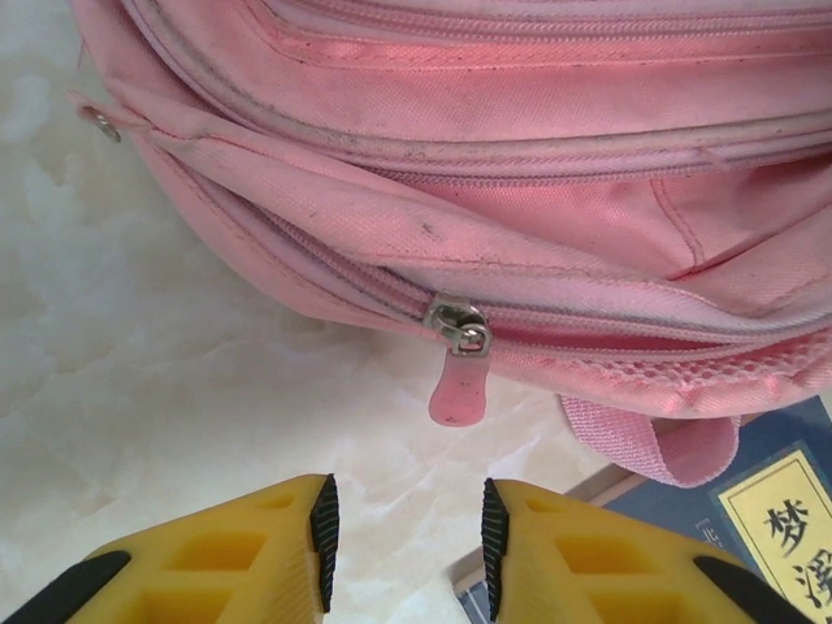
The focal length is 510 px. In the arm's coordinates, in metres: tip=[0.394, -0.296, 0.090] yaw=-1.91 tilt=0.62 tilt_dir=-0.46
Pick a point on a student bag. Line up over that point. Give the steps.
Student bag: pixel (546, 117)
Going straight down, the gripper lands at: (391, 457)
Gap right in the picture ~ 0.032 m
Gap up in the picture ~ 0.084 m
Picture right, in the arm's axes = (cos(yaw), sin(yaw)) = (cos(-1.91), sin(-1.91)) = (-0.333, -0.943)
Picture up, in the arm's axes = (-sin(yaw), cos(yaw)) = (0.943, -0.333)
Move = gap right * picture right + gap up * picture up = 0.032 * (-0.333, -0.943) + 0.084 * (0.943, -0.333) = (0.069, -0.058) m
Goal = tip + move = (0.394, -0.296) + (0.069, -0.058) = (0.463, -0.354) m
Distance to move = sqrt(0.069**2 + (-0.058)**2) = 0.090 m
Lined up before moving (within 0.02 m)? 0.090 >= 0.02, so no
